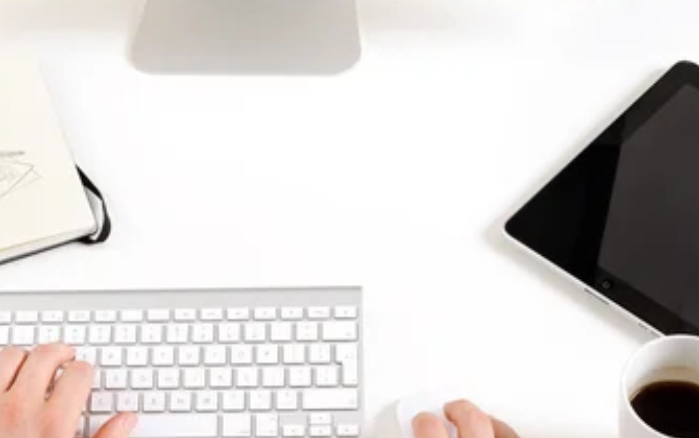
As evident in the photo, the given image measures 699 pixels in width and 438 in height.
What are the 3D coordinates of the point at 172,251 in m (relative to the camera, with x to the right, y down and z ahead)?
(-0.13, 0.02, 0.90)

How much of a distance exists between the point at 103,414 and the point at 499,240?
32 centimetres

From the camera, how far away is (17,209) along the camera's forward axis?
892 mm

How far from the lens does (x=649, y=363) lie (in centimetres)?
76

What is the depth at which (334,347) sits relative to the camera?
0.84 metres

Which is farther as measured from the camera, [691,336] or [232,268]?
[232,268]

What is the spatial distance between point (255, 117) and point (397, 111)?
0.38ft

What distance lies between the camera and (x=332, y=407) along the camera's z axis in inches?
32.1

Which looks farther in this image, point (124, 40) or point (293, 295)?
point (124, 40)

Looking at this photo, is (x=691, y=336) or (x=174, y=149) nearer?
(x=691, y=336)

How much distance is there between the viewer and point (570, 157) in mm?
946

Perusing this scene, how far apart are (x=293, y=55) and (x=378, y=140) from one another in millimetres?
115

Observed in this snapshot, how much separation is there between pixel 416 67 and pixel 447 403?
32cm

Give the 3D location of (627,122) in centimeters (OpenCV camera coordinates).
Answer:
(22, -8, 95)

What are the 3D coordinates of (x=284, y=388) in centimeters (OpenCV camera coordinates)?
(-4, 12, 82)

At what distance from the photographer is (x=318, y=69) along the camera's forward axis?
101cm

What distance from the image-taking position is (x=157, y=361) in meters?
0.83

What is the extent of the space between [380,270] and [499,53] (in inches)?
9.6

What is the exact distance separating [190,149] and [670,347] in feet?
1.34

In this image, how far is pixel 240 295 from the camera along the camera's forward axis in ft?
2.82

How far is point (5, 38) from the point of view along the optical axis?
1.02m
